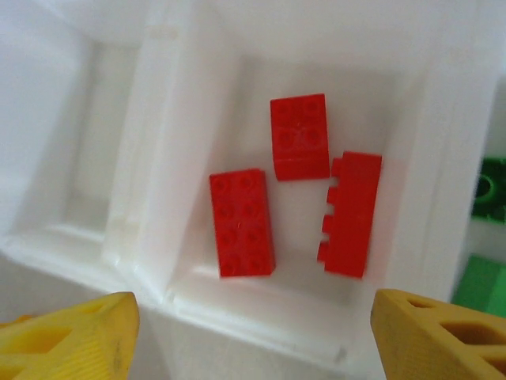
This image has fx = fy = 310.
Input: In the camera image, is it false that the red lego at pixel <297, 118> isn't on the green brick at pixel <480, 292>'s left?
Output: yes
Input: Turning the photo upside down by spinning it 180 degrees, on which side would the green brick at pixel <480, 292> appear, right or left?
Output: left
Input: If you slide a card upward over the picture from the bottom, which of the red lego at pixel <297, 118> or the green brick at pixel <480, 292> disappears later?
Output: the red lego
